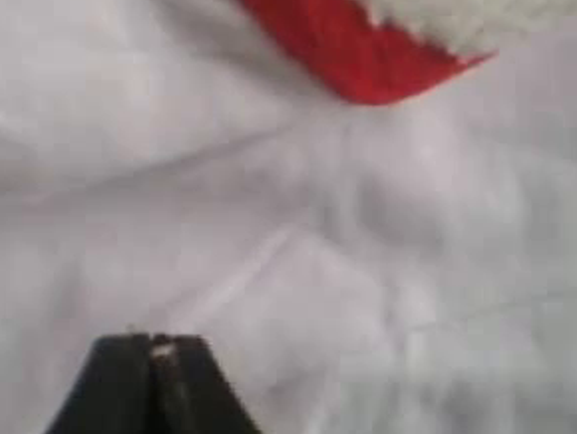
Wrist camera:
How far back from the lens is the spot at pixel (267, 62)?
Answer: 16.4 centimeters
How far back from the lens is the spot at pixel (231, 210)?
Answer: 16.4 centimeters
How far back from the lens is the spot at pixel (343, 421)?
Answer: 16.6 centimeters
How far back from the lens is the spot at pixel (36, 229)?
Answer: 16.0 centimeters
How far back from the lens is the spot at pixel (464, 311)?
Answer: 16.9 centimeters
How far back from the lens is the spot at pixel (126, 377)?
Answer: 10.2 centimeters
